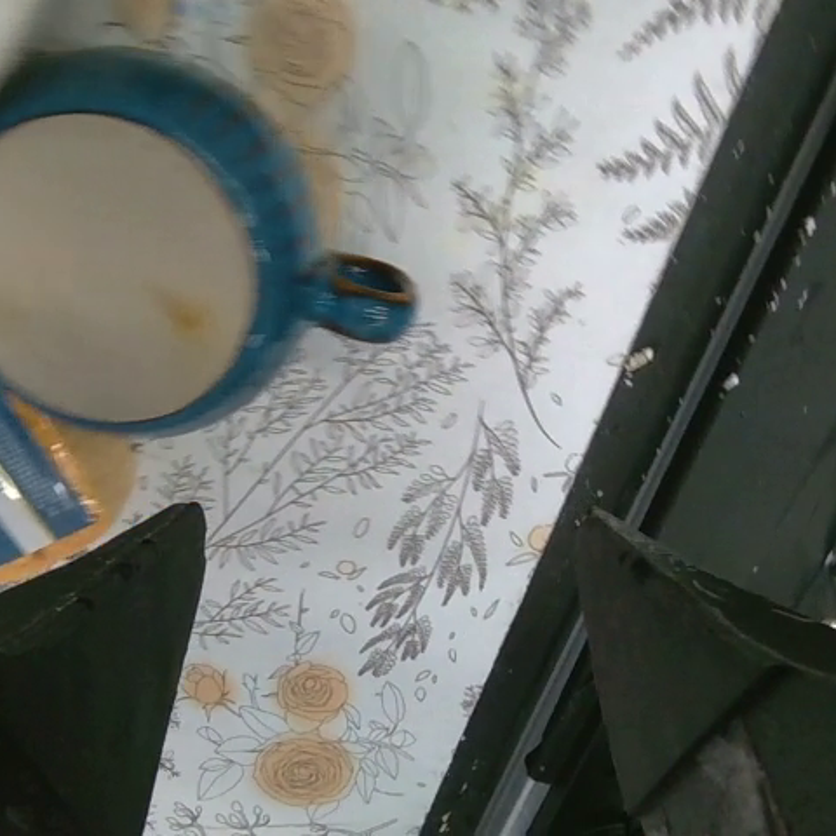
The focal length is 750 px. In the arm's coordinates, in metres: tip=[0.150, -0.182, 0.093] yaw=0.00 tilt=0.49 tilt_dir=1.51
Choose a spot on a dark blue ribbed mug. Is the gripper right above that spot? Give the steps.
Dark blue ribbed mug: pixel (340, 291)
Where the gripper would land: (380, 382)
Offset right in the image ≈ -0.009 m
Offset up in the image ≈ 0.036 m
Image right, in the arm's axes = (cos(yaw), sin(yaw)) = (cos(0.00), sin(0.00)) = (1.000, 0.000)
Image up, in the arm's axes = (-sin(yaw), cos(yaw)) = (0.000, 1.000)
Move = offset right · image right + offset up · image up = -0.009 · (1.000, 0.000) + 0.036 · (0.000, 1.000) = (-0.009, 0.036) m
Target = tip + move = (0.150, -0.182) + (-0.009, 0.036) = (0.141, -0.146) m
Length of the move = √((-0.009)² + 0.036²) = 0.037 m
Lined up (within 0.02 m)? 0.037 ≥ 0.02, so no
